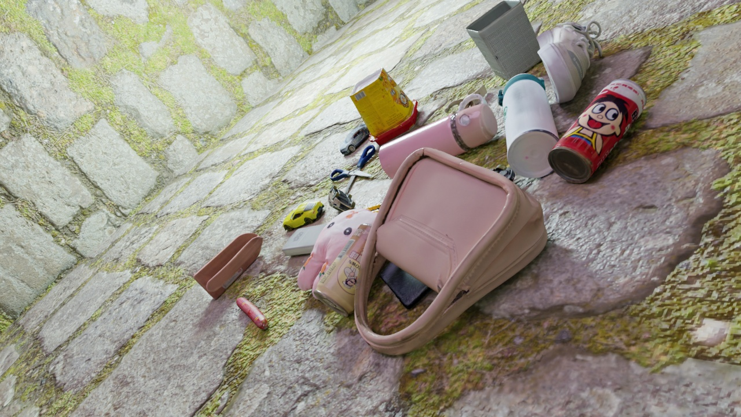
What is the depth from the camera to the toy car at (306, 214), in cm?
105.1
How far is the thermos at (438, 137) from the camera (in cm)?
87.5
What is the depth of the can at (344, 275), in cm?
70.2
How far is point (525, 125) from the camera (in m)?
0.71
